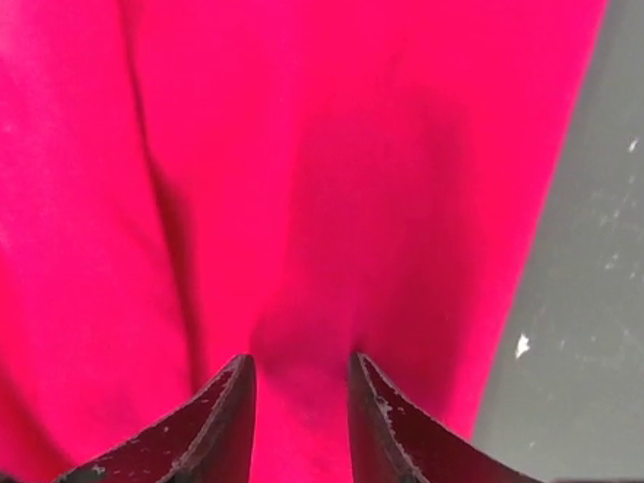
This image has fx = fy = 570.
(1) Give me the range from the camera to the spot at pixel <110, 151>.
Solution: It's about 13.3 cm away.
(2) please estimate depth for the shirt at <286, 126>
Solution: The depth is 12.7 cm.
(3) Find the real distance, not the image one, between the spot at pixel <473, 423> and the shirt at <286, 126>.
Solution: Somewhere around 9.0 cm.
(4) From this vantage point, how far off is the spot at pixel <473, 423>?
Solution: Estimated at 14.7 cm.
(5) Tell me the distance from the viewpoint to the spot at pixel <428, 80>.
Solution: That's 12.0 cm.
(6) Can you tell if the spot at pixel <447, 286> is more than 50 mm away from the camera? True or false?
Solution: True.
